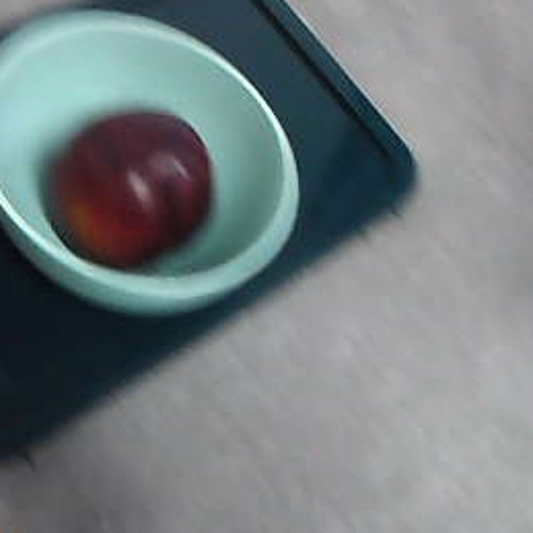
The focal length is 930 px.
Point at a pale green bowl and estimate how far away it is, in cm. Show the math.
Pixel: (73, 68)
Opposite edges: (38, 21), (221, 295)
Size in the image = sqrt((221 - 38)^2 + (295 - 21)^2) = 329 px
Real size: about 13.0 cm
Distance from the camera = focal length * real size / size in the image = 930 * 13.0 / 329 = 36.7 cm
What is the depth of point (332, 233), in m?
0.45
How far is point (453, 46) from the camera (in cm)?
53.4
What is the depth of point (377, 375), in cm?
42.5
